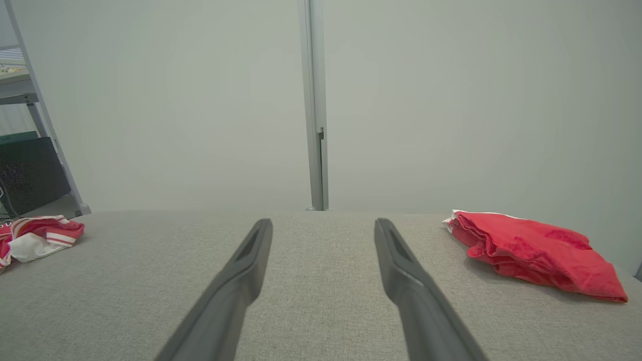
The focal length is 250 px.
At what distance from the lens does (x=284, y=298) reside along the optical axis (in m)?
0.266

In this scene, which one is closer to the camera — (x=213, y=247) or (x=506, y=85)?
(x=213, y=247)

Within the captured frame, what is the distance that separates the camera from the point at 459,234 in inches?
14.80

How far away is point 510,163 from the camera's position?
27.55 inches

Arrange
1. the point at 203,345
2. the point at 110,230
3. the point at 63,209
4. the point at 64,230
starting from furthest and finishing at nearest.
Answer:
the point at 63,209
the point at 110,230
the point at 64,230
the point at 203,345

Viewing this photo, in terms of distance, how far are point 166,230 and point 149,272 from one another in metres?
0.138

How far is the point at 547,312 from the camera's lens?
0.237 meters

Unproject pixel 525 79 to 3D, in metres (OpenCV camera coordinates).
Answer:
(0.509, -0.252, 0.641)

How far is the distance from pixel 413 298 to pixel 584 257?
1.179ft

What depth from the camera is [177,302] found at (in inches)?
10.54

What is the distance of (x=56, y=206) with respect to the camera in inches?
59.42

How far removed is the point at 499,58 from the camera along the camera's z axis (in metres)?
0.639

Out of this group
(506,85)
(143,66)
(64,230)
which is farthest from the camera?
(143,66)

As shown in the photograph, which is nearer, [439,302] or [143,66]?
[439,302]

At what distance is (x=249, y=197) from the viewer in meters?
0.877

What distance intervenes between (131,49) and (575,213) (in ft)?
4.610

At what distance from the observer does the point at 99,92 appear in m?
0.840

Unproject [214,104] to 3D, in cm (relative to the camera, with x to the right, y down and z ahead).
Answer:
(-32.8, -23.5, 79.8)

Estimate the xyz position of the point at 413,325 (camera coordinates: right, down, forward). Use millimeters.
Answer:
(25, 40, 66)

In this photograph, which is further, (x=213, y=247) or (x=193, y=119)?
(x=193, y=119)

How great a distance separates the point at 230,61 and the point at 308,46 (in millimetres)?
233

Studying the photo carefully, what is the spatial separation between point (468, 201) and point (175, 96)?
3.134ft

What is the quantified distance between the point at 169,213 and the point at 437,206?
718 millimetres
